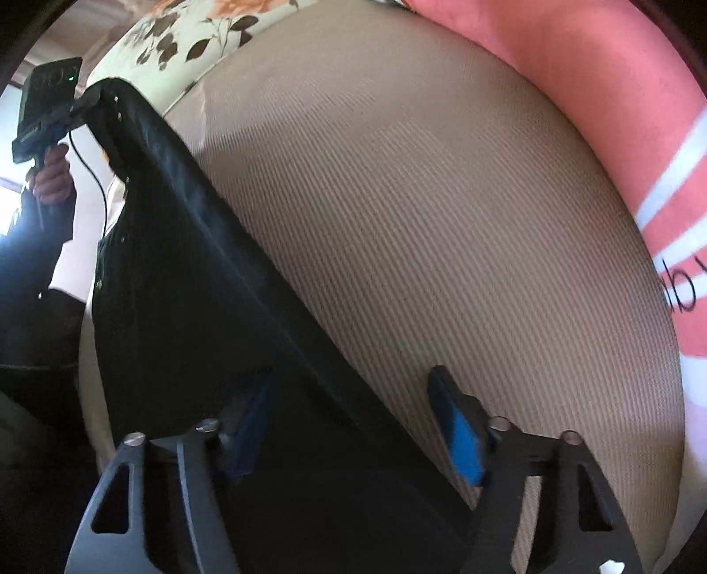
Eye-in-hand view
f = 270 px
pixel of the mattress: x=420, y=198
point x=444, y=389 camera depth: 9.1 centimetres
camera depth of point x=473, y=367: 9.4 centimetres
